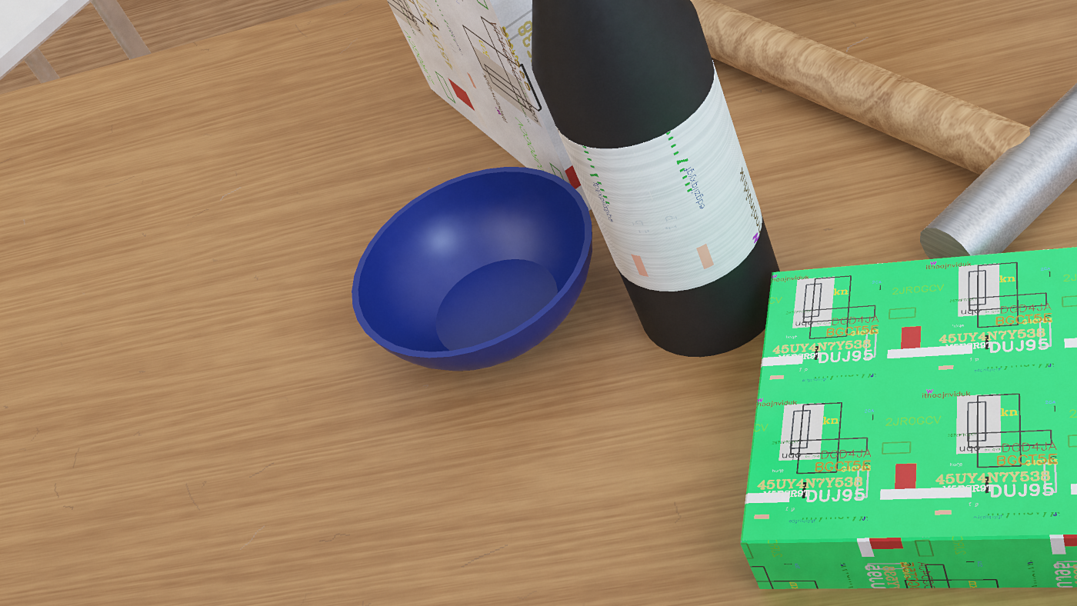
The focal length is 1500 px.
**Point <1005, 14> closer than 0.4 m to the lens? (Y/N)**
N

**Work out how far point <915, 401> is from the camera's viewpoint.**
0.509 m

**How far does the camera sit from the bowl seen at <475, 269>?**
0.666 m

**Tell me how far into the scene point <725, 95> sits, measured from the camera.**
0.694 m

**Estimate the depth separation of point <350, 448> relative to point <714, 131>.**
0.098 m

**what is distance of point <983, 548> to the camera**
0.471 m

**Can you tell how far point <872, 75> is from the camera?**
0.632 m

